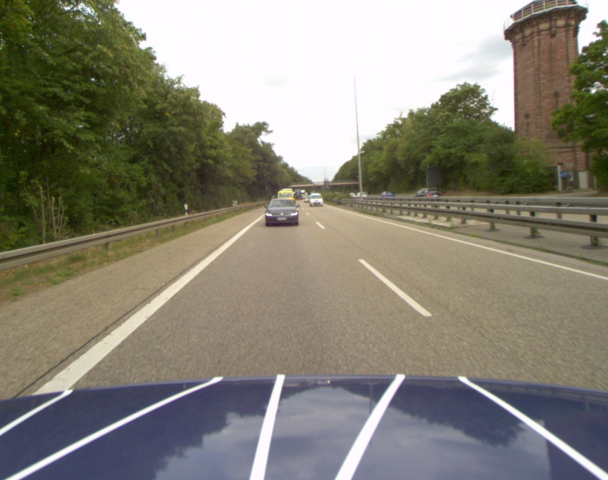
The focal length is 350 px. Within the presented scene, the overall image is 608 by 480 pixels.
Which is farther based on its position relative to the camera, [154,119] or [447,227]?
[154,119]

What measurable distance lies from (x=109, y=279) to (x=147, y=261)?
1961mm

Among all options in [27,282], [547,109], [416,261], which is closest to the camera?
[27,282]

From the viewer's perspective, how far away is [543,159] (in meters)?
41.4

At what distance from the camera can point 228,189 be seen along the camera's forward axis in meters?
46.2

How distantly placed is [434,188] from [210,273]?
6214 centimetres

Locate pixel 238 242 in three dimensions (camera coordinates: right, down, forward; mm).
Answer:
(-2515, 55, 13108)

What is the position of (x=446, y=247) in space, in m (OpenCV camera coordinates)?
(4.19, 0.16, 11.02)

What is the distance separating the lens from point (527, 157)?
1696 inches

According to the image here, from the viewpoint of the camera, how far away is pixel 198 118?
72.3 ft

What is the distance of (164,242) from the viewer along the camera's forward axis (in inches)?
513

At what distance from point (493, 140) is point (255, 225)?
33385 mm

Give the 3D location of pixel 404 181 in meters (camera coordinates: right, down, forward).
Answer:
(22.18, -13.31, 79.81)

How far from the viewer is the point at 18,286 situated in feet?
21.6

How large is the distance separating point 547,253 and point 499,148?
35.2m

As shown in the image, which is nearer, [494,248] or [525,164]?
[494,248]

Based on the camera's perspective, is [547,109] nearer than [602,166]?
No

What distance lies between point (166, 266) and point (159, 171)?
17522 millimetres

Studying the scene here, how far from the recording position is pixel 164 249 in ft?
38.8

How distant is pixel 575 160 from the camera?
145 feet

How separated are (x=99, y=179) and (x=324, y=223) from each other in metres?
12.3

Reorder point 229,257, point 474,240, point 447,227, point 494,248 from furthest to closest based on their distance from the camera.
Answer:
point 447,227, point 474,240, point 494,248, point 229,257

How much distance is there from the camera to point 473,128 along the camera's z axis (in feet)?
163
